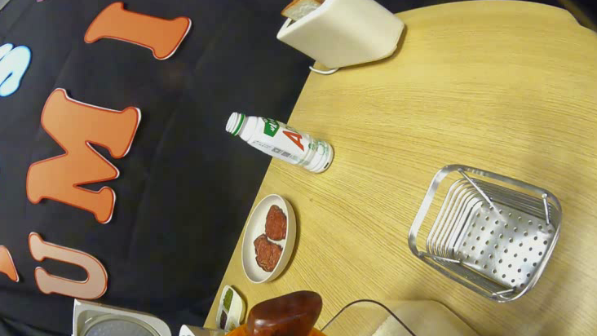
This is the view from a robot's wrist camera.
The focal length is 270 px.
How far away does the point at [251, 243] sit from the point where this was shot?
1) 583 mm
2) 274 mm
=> 1)
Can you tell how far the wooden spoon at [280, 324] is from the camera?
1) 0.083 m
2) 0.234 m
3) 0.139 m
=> 1)
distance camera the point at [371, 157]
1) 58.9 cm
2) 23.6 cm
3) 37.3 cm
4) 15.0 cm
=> 3)
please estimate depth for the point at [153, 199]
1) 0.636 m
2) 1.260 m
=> 1)
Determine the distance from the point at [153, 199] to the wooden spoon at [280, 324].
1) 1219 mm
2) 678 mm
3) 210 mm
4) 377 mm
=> 2)
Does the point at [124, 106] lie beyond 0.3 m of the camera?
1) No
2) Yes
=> 2)
